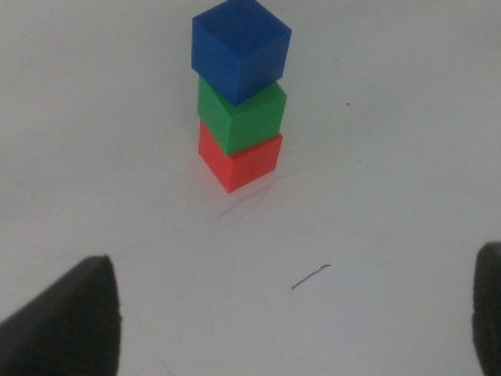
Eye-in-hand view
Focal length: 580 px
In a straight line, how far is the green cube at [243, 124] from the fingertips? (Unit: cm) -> 33.3 centimeters.
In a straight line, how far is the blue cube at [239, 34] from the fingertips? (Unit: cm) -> 29.9 centimeters.
